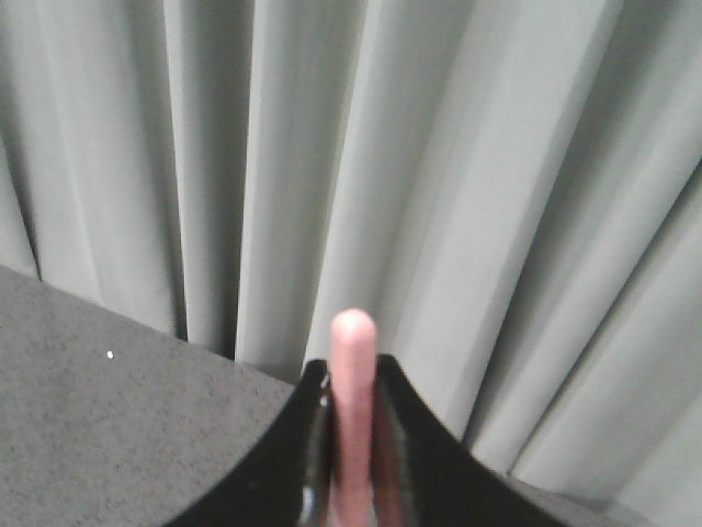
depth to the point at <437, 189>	47.8 cm
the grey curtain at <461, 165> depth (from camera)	44.8 cm
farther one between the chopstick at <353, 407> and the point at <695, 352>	the point at <695, 352>
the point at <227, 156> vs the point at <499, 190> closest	the point at <499, 190>
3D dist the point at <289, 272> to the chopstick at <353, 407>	49.1 cm
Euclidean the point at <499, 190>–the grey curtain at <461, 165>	4.1 cm
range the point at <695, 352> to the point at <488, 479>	47.4 cm
